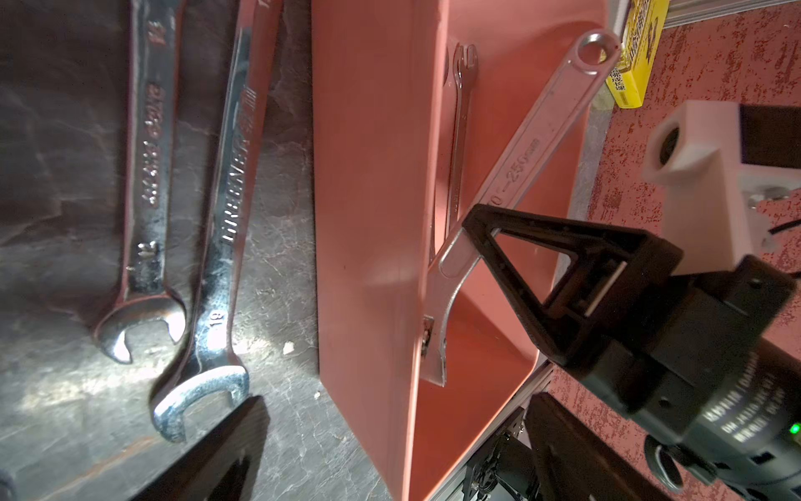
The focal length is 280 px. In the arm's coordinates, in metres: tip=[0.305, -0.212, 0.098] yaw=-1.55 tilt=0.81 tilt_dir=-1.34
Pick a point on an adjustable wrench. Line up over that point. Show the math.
Adjustable wrench: at (574, 84)
Where the gripper would land: (283, 309)
Error right in the picture ~ 0.130 m
Error up in the picture ~ 0.107 m
Picture right, in the arm's axes = (cos(yaw), sin(yaw)) = (cos(-1.55), sin(-1.55)) = (0.021, -1.000)
Picture up, in the arm's axes = (-sin(yaw), cos(yaw)) = (1.000, 0.021)
Move = error right * picture right + error up * picture up = 0.130 * (0.021, -1.000) + 0.107 * (1.000, 0.021) = (0.110, -0.128) m
Goal = tip + move = (0.305, -0.212) + (0.110, -0.128) = (0.415, -0.340) m
Distance to move = sqrt(0.110**2 + (-0.128)**2) = 0.169 m
Lined up already (within 0.02 m)? 0.169 >= 0.02, so no
